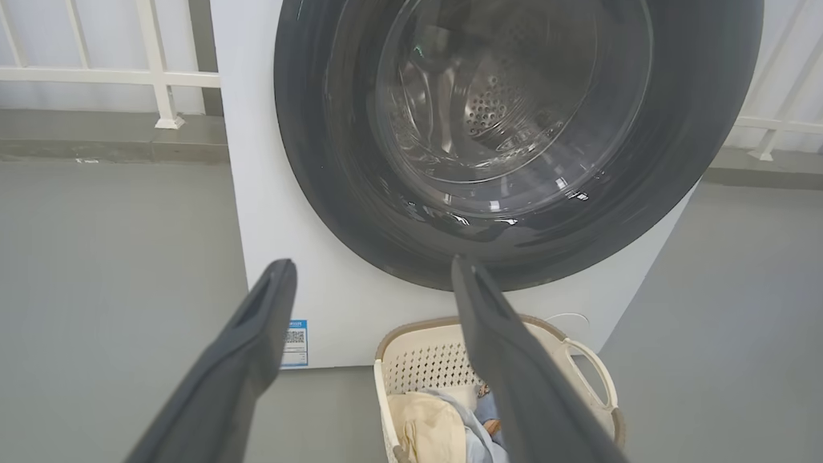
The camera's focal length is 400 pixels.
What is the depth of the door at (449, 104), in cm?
40.6
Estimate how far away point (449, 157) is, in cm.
49.0
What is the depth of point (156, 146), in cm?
107.1
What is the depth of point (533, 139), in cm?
50.5
